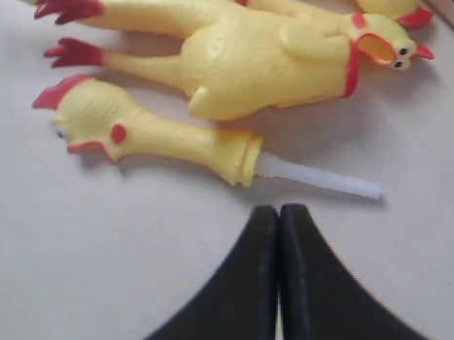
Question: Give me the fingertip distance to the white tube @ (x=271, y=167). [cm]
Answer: ~23.6 centimeters

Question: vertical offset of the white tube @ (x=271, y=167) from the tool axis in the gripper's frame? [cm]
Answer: 9.1 centimeters down

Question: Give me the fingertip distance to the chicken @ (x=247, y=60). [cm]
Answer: ~20.3 centimeters

